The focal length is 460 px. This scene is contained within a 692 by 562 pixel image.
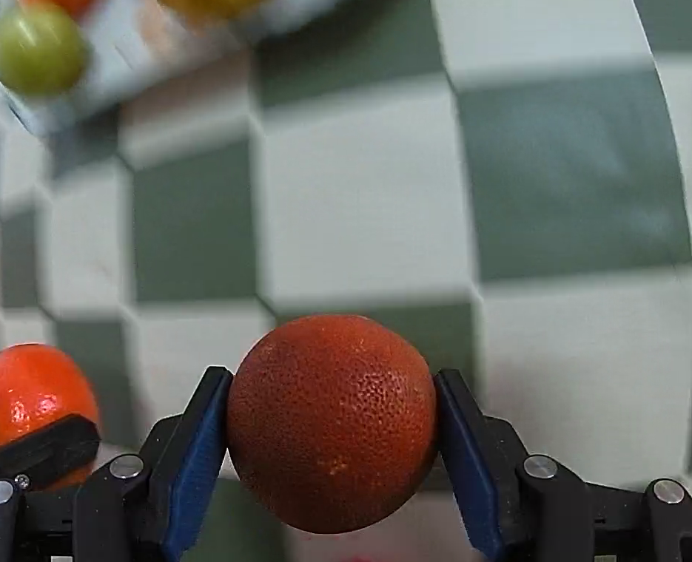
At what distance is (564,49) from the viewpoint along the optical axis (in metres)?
0.14

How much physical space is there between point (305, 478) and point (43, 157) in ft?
0.88

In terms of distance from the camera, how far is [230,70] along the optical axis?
0.608ft

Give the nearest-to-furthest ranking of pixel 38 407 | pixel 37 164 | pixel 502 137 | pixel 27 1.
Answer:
pixel 38 407, pixel 502 137, pixel 27 1, pixel 37 164

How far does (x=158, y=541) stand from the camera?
5.9 centimetres

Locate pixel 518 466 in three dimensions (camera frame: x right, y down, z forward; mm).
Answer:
(32, 35, 76)

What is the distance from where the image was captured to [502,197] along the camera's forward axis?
0.15m

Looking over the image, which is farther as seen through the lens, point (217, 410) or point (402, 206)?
point (402, 206)

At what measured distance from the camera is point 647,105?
12.7 cm

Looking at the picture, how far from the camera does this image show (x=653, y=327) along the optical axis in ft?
0.42

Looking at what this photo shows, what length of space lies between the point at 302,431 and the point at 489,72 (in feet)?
0.44

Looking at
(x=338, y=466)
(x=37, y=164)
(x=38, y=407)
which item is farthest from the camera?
(x=37, y=164)

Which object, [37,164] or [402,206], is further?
[37,164]

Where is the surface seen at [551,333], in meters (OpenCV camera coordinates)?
(0.069, 0.018, 0.142)

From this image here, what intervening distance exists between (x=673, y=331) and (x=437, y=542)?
11.7 centimetres

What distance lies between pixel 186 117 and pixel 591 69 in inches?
6.85

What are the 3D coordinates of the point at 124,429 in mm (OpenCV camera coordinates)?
(-116, 80, 212)

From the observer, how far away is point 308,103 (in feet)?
0.56

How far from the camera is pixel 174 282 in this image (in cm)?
19.6

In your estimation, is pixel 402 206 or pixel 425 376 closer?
pixel 425 376

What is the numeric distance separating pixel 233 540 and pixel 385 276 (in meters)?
0.14

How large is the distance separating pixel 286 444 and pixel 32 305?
0.801 feet

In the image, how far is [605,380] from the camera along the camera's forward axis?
135 millimetres
